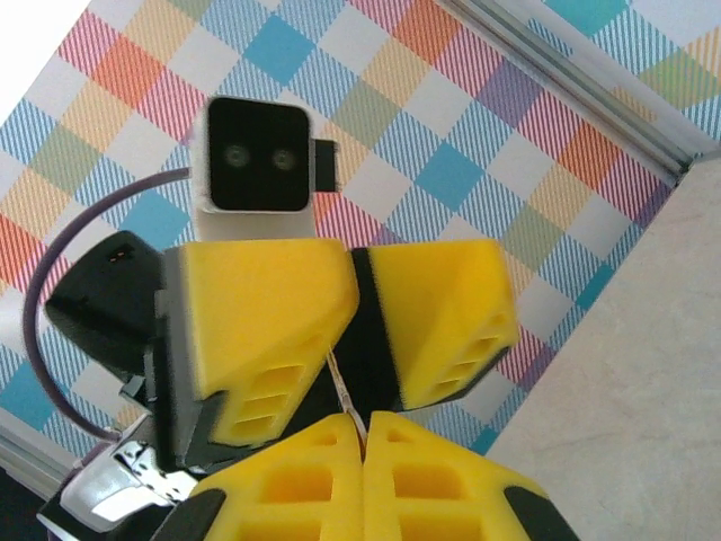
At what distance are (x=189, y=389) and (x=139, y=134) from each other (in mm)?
739

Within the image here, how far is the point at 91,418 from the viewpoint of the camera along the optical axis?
724 mm

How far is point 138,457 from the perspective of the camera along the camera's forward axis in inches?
10.27

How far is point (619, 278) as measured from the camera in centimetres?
67.0

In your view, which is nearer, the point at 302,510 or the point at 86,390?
the point at 302,510

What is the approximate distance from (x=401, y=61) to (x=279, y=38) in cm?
20.4

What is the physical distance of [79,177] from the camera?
0.712 meters

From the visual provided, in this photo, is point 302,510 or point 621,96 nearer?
point 302,510

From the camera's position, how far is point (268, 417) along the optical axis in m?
0.112

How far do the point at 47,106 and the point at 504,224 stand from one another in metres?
0.773

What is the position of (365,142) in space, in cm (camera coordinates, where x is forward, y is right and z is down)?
(73.5, 1.7, -21.5)

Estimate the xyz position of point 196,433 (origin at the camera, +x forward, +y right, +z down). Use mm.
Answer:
(99, -36, 36)

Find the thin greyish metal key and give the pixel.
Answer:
(344, 389)

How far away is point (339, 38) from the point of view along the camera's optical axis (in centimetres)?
72.7

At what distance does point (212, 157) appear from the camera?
0.518 feet

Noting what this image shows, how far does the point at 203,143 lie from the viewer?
6.17 inches

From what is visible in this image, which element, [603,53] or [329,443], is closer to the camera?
[329,443]

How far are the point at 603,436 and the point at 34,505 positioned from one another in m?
0.902
